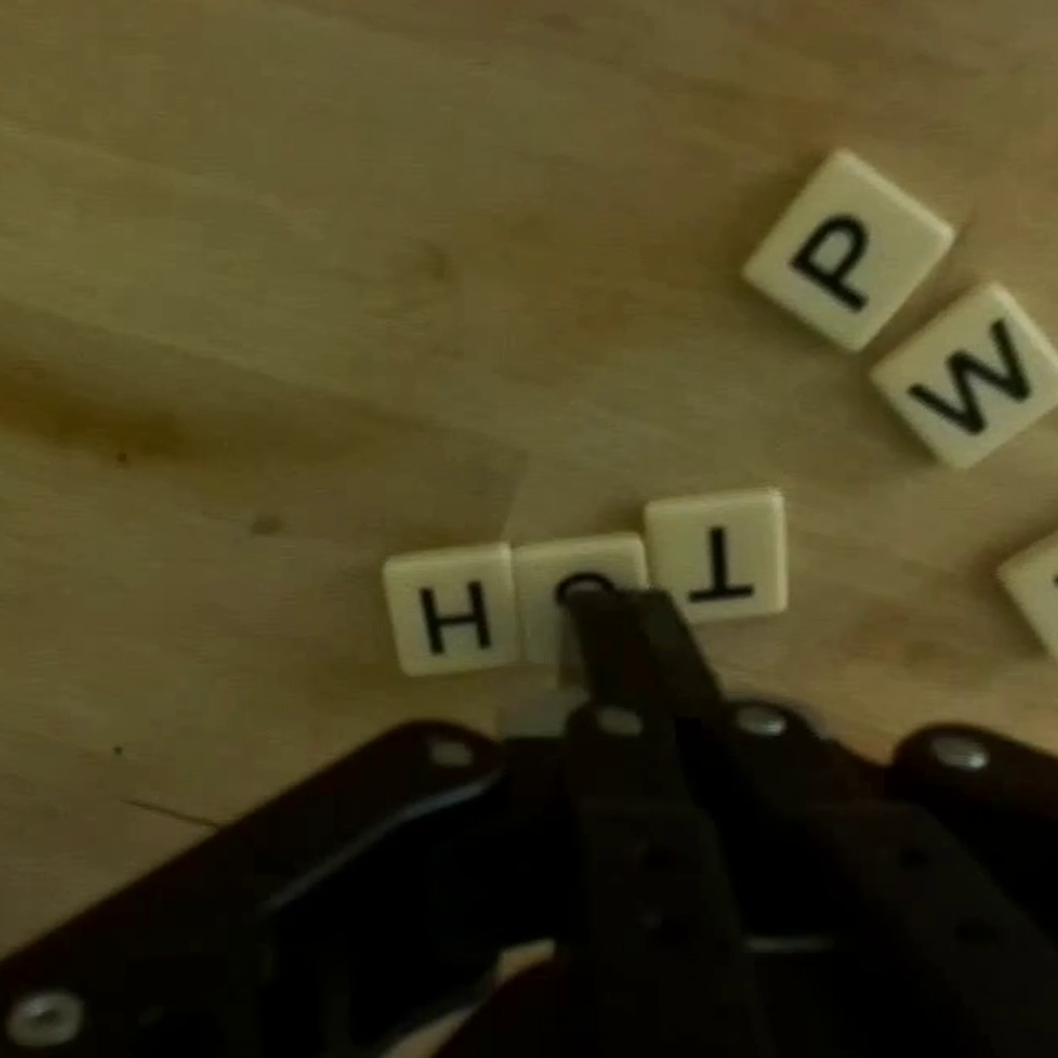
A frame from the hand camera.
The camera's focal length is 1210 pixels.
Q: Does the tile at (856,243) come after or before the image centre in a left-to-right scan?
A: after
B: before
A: A
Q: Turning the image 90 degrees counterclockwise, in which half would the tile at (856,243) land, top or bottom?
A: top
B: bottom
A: A
